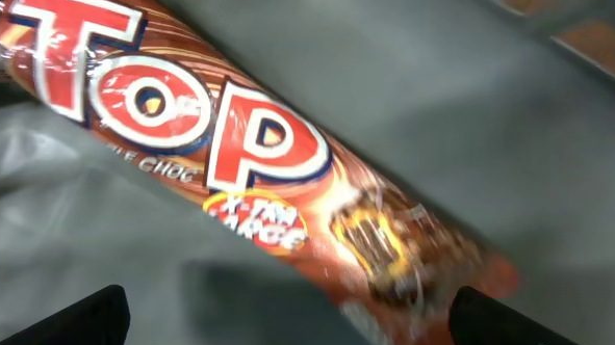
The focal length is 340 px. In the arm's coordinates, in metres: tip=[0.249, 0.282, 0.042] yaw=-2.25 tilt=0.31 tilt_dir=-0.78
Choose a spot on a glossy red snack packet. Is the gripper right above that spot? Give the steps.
Glossy red snack packet: at (116, 64)
Spot straight below the gripper: (281, 270)
Offset right in the picture ≈ -0.044 m
Offset up in the picture ≈ 0.064 m
Picture right, in the arm's axes = (cos(yaw), sin(yaw)) = (cos(-2.25), sin(-2.25)) = (-0.628, -0.778)
Picture up, in the arm's axes = (-sin(yaw), cos(yaw)) = (0.778, -0.628)
Move = offset right × picture right + offset up × picture up = -0.044 × (-0.628, -0.778) + 0.064 × (0.778, -0.628) = (0.077, -0.006) m
New position = tip + move = (0.249, 0.282) + (0.077, -0.006) = (0.326, 0.276) m
Length of the move = √(0.077² + (-0.006)²) = 0.077 m
Lined up (within 0.02 m)? 0.077 ≥ 0.02, so no
